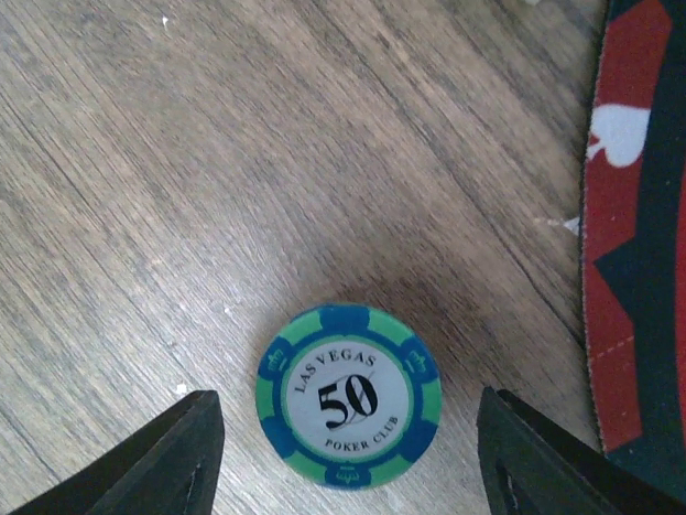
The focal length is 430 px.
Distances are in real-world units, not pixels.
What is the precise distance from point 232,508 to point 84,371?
0.185 feet

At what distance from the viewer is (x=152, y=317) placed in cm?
11.4

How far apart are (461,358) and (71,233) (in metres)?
0.11

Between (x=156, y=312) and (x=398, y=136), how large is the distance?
77mm

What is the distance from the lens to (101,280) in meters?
0.11

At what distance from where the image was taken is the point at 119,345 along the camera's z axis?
0.12m

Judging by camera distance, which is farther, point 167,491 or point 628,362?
point 628,362

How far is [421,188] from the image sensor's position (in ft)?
0.34

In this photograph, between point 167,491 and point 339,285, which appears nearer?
point 167,491

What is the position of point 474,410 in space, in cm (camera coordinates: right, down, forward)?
(3.4, 3.9, 10.9)

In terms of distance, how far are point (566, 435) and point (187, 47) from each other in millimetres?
115

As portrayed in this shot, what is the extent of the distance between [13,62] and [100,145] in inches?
1.19

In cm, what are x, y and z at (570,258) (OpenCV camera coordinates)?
(5.5, 0.0, 10.3)

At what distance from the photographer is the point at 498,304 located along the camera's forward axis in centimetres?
10.6

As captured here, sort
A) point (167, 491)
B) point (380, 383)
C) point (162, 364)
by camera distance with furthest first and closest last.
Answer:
point (162, 364) → point (380, 383) → point (167, 491)

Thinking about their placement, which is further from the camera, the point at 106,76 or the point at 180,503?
the point at 106,76

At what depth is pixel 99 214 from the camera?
4.41 inches

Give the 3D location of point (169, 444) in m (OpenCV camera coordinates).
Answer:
(-0.028, 0.030, 0.068)

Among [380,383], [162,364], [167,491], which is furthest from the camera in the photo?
[162,364]

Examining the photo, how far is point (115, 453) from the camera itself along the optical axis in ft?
0.21

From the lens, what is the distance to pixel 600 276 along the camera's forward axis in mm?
100

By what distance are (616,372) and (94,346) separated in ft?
0.44

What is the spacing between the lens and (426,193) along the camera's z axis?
0.341 ft
